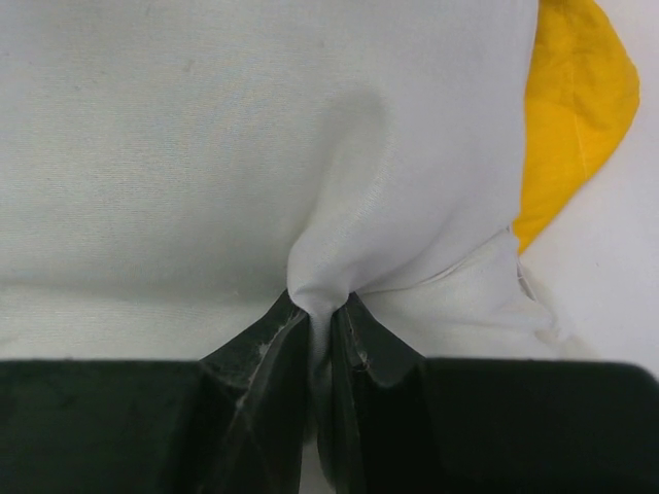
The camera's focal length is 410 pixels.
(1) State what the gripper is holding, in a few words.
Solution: A fold of white fabric
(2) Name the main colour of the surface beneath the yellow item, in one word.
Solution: White
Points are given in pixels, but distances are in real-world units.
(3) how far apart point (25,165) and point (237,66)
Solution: 5.6 centimeters
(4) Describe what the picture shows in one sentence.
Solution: Two dark gripper fingers pinch a fold of white cloth, with part of a yellow item visible on a white surface at the upper right.
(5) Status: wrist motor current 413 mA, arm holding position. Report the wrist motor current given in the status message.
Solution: 413 mA
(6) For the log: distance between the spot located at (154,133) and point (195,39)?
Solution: 2.3 centimeters
